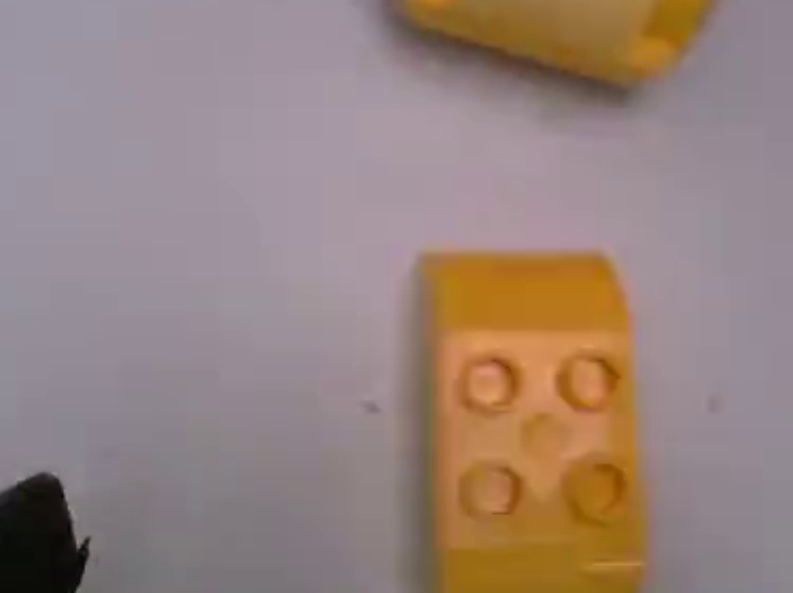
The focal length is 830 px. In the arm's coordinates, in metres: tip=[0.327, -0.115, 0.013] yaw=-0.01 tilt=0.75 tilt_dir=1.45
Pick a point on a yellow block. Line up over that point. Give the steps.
Yellow block: at (541, 443)
Going straight down, the gripper lands at: (460, 505)
Error right in the picture: about 0.013 m
Error up in the picture: about 0.009 m
Picture right, in the arm's axes = (cos(yaw), sin(yaw)) = (cos(-0.01), sin(-0.01)) = (1.000, -0.010)
Picture up, in the arm's axes = (-sin(yaw), cos(yaw)) = (0.010, 1.000)
Move = error right * picture right + error up * picture up = 0.013 * (1.000, -0.010) + 0.009 * (0.010, 1.000) = (0.013, 0.009) m
New position = tip + move = (0.327, -0.115) + (0.013, 0.009) = (0.340, -0.106) m
Length of the move = sqrt(0.013^2 + 0.009^2) = 0.016 m
Already lined up (within 0.02 m)? 0.016 < 0.02, so yes
